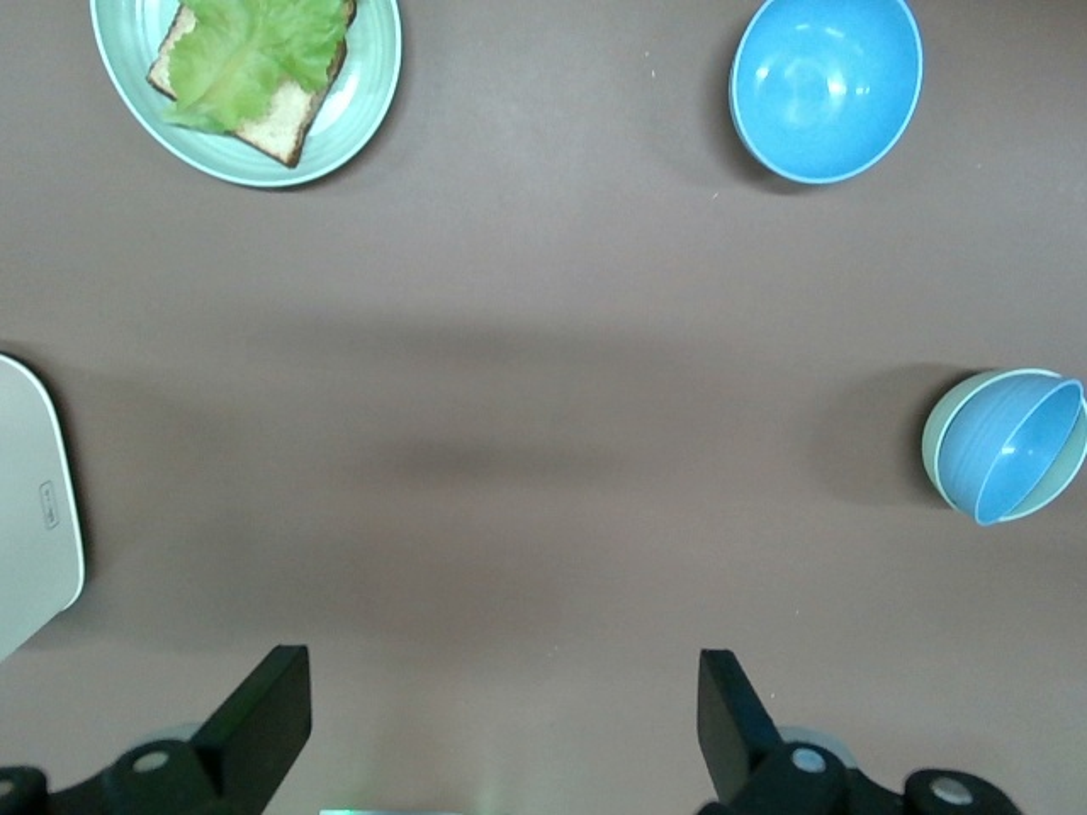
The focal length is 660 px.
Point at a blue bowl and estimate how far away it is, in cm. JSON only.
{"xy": [824, 85], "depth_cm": 48.7}
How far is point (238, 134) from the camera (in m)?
0.47
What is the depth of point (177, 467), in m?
0.54
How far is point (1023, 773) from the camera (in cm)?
71.2
